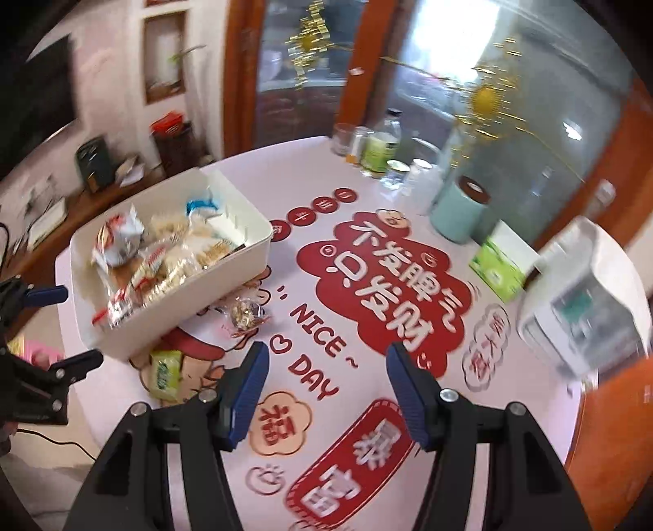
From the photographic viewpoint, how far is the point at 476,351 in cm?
38.2

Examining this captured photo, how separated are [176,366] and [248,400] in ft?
0.875

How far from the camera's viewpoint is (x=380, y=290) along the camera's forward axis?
41.8 cm

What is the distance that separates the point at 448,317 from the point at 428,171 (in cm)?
32.8

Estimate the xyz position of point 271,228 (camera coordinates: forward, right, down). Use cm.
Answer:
(33.1, -7.6, -7.2)

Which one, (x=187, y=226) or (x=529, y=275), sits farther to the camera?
(x=529, y=275)

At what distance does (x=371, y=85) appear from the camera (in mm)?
532

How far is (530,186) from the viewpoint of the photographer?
16.11 inches

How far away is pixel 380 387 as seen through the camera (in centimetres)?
32.4

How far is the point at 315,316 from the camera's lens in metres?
0.369

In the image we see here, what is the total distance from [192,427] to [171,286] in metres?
0.286

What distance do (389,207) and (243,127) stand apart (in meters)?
1.005

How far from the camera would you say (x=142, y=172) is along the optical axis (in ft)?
3.388

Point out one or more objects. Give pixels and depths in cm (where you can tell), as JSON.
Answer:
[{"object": "green packet", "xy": [165, 373], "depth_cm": 25.9}, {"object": "green tissue box", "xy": [495, 265], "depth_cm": 44.6}, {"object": "white appliance", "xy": [587, 294]}, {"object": "teal canister", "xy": [460, 213], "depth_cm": 47.7}, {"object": "white bin", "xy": [245, 261], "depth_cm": 32.6}]

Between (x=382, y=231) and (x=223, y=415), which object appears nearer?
(x=223, y=415)

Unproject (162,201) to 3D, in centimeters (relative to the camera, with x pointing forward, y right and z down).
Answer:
(37.9, -31.2, -14.9)

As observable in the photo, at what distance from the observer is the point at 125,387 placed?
24.3 cm

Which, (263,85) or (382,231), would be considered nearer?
(382,231)
